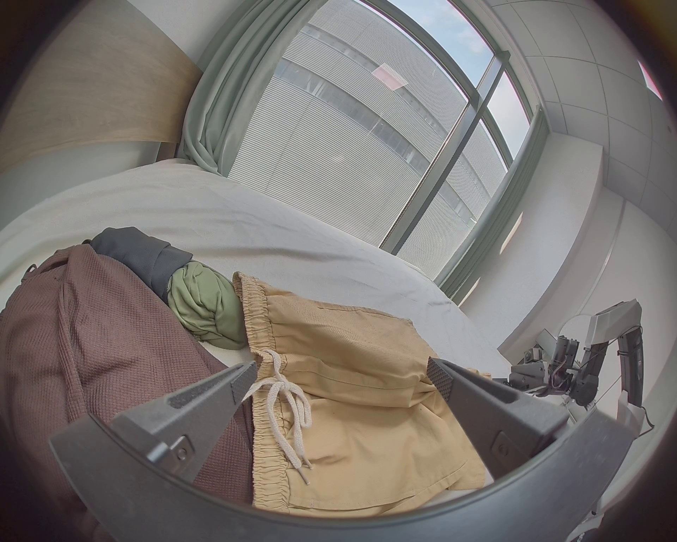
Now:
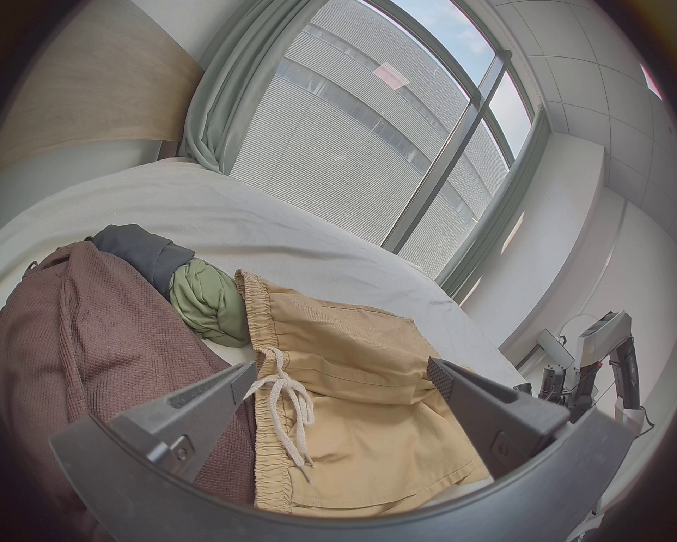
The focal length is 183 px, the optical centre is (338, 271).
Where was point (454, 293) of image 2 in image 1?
[453, 293]
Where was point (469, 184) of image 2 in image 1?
[468, 185]
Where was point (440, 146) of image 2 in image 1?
[439, 147]
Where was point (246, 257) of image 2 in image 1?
[244, 259]
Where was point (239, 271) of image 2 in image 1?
[237, 273]
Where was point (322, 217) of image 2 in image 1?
[321, 218]
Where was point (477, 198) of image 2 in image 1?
[476, 199]
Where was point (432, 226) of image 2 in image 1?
[431, 227]
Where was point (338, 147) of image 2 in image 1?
[336, 148]
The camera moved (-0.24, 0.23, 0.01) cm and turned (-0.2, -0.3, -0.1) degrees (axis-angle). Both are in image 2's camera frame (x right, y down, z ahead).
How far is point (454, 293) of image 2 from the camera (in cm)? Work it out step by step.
Match in image 1: (453, 293)
Lens distortion: too large to triangulate
Estimated depth ≈ 184.4 cm
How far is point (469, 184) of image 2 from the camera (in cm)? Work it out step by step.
Match in image 1: (468, 185)
Lens distortion: too large to triangulate
Estimated depth ≈ 133.6 cm
